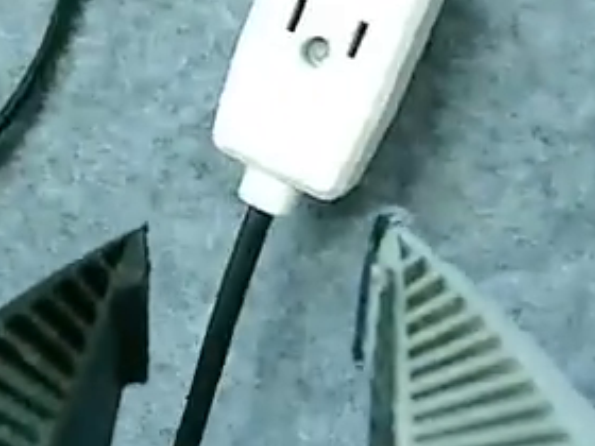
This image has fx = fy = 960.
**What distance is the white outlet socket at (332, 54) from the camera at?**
0.17 m.

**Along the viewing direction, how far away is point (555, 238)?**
0.20 m.

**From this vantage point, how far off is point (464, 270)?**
0.20 m.

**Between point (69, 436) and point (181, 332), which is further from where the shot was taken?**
Point (181, 332).

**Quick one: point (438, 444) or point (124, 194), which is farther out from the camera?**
Point (124, 194).

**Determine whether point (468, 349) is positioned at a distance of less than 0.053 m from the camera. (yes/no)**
No.

